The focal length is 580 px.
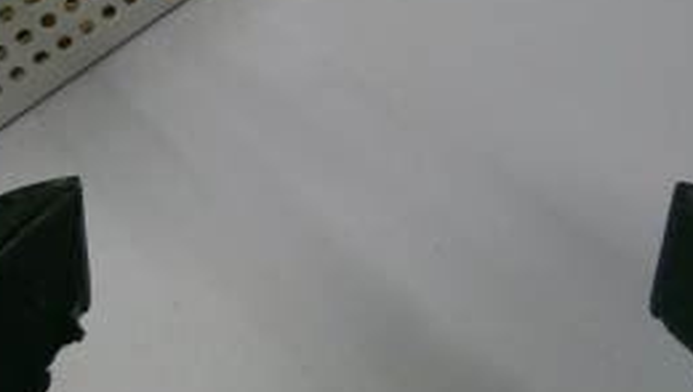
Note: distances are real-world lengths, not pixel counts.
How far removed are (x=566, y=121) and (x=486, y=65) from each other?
47 mm

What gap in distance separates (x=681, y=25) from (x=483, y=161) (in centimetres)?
11.1

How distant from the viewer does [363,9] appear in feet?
1.01

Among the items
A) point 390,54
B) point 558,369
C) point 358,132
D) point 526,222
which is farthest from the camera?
point 390,54

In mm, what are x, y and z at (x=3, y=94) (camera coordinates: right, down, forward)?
(-185, -54, 297)

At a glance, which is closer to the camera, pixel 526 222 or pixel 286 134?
pixel 526 222

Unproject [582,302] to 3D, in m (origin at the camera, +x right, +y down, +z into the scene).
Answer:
(0.078, 0.035, 0.200)

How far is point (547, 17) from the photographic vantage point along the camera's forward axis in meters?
0.28

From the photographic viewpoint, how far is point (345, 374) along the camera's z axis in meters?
0.20

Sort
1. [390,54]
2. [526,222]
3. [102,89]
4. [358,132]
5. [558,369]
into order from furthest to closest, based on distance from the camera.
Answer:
[102,89]
[390,54]
[358,132]
[526,222]
[558,369]

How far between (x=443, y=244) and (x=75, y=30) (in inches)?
9.05

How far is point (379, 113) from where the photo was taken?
0.26m

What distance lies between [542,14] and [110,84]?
0.756 feet

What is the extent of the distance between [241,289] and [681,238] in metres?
0.17

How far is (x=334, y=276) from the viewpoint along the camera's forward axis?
0.732 ft

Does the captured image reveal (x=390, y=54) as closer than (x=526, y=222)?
No

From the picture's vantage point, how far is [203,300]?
8.98 inches

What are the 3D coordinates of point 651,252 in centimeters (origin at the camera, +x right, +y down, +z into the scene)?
(10.4, 1.9, 20.5)

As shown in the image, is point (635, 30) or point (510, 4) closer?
point (635, 30)

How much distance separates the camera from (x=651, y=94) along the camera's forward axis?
0.24m

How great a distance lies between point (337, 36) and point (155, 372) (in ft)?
0.60

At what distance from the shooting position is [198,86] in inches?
11.73

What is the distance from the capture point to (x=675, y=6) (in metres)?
0.26
